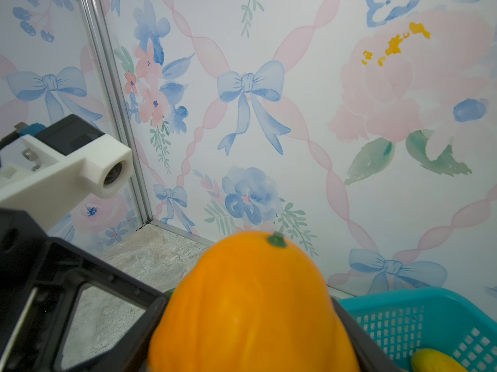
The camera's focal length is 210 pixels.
If the yellow fruit at (432,363) were pushed farther away from the gripper in the camera view, which side of the gripper would it end up on, left or right?
Right

If the image were mistakenly rotated a full 360 degrees, which side of centre would the yellow fruit at (432,363) land on, left or right?
Right

